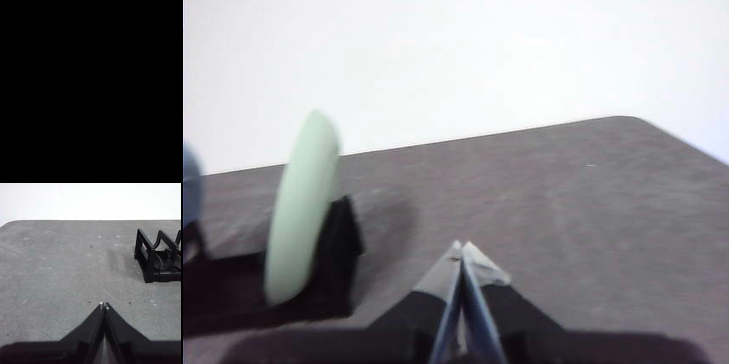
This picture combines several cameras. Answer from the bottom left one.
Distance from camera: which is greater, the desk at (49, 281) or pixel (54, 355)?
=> desk at (49, 281)
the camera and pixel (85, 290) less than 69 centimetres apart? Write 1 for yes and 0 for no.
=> 1
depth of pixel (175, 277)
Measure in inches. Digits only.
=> 13.9
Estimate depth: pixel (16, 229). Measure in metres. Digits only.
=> 0.651
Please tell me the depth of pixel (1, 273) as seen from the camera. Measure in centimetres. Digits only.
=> 40.1
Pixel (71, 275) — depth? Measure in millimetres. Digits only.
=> 386
